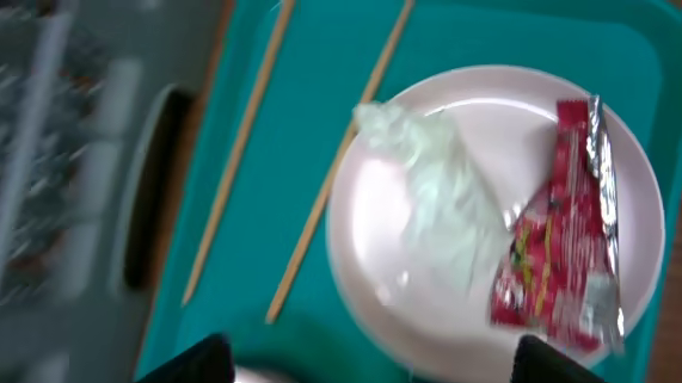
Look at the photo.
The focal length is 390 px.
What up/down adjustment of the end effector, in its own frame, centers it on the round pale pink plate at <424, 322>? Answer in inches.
3.6 inches down
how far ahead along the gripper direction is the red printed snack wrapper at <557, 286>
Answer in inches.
4.4 inches
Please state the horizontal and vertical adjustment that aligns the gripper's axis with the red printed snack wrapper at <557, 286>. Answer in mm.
105 millimeters right; 58 millimeters down
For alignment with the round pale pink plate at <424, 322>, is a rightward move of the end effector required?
Yes
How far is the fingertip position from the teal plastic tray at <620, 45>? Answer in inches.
10.1 inches
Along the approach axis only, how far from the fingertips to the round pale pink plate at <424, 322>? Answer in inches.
4.7 inches
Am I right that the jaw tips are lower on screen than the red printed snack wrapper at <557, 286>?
Yes
